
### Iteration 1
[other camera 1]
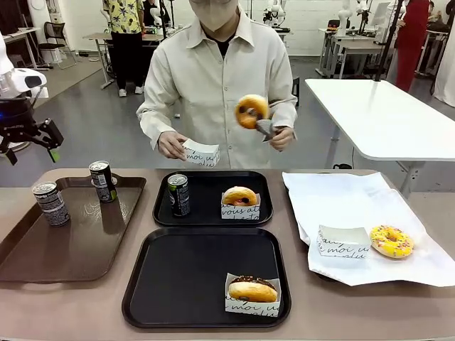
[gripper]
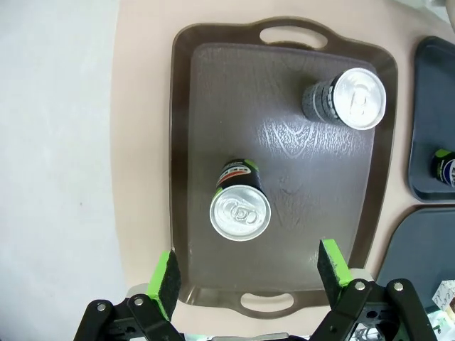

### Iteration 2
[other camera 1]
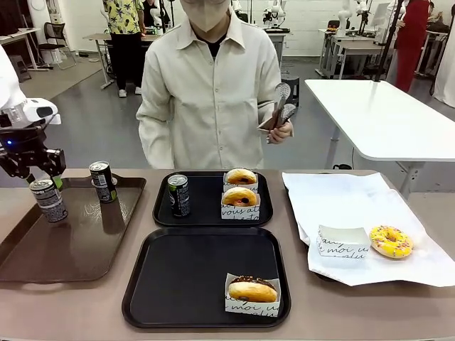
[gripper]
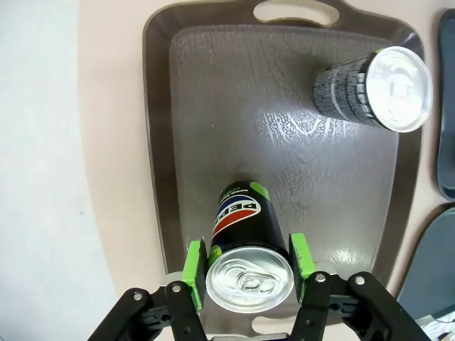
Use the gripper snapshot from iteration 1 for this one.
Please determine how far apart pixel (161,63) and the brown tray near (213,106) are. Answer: ~8.8 cm.
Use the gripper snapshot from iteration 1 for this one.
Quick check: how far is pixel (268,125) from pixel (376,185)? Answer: ~17.3 cm.
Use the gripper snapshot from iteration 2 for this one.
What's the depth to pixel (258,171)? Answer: ~25.9 cm.
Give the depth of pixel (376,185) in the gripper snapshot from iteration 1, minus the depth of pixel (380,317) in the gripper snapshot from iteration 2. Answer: 24.3 cm.
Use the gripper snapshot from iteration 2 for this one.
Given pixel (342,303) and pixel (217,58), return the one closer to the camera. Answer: Pixel (342,303).
